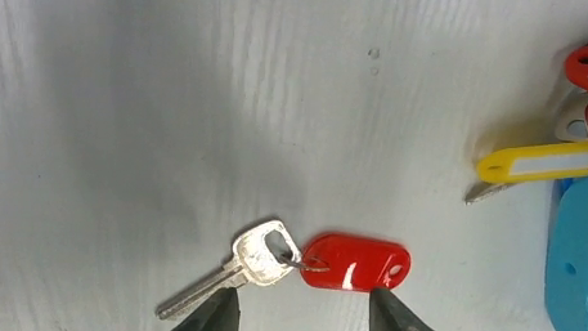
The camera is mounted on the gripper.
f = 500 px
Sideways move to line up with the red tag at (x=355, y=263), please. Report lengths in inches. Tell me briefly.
Around 0.8 inches to the right.
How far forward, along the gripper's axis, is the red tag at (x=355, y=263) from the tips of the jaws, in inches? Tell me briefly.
Around 1.1 inches forward.
